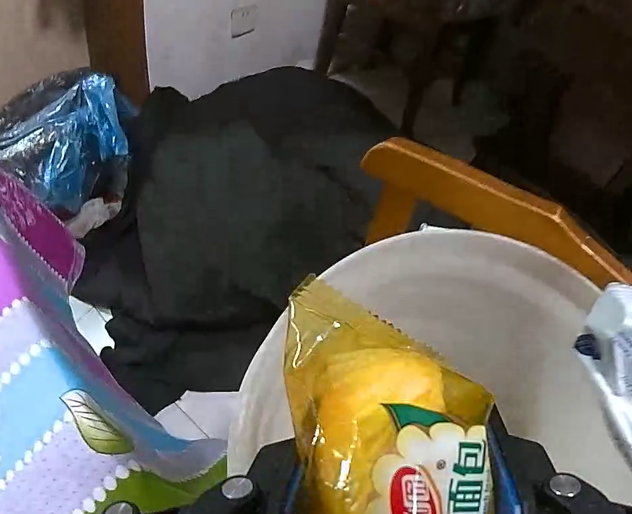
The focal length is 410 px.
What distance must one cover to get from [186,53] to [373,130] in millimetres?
566

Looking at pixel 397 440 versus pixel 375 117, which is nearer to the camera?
pixel 397 440

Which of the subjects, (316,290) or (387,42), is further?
(387,42)

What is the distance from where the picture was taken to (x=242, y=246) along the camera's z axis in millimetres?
735

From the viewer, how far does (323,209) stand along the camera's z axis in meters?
0.774

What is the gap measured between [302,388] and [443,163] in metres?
0.239

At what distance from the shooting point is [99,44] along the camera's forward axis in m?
0.929

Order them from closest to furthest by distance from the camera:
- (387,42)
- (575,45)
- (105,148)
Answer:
(575,45), (105,148), (387,42)

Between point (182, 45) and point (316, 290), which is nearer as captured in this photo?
point (316, 290)

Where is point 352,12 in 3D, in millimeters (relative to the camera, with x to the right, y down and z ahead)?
(82, -881, 1282)

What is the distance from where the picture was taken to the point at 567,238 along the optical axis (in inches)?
9.86

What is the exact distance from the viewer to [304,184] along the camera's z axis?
0.797 meters

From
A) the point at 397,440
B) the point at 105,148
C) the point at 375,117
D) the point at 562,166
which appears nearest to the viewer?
the point at 397,440

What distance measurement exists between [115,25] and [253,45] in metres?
0.454

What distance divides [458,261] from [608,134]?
850 mm

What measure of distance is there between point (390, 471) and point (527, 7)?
0.738 metres

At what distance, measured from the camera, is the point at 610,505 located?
4.9cm

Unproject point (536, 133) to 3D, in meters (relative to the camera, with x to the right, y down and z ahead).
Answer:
(0.575, -0.357, 0.964)

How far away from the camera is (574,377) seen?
0.233 metres

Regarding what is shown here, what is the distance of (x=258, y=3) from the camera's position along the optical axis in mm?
1044

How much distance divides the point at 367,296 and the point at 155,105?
96.2cm

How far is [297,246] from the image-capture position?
0.741 meters

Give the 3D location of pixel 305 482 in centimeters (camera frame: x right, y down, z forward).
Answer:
(-0.4, 4.7, 7.8)
